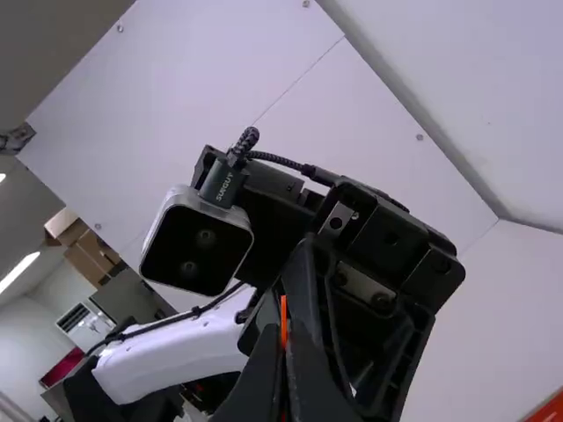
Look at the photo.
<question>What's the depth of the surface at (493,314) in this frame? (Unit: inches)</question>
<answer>26.2 inches, roughly.</answer>
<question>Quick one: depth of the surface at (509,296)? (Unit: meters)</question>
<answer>Depth: 0.670 meters.</answer>
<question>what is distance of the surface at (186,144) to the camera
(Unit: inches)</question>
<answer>About 32.8 inches.</answer>
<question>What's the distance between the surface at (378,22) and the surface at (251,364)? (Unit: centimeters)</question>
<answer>Close to 81.0 centimeters.</answer>
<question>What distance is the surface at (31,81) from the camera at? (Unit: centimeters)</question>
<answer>Roughly 77.9 centimeters from the viewpoint.</answer>
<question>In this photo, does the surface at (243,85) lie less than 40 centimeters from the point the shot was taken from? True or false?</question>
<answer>False</answer>
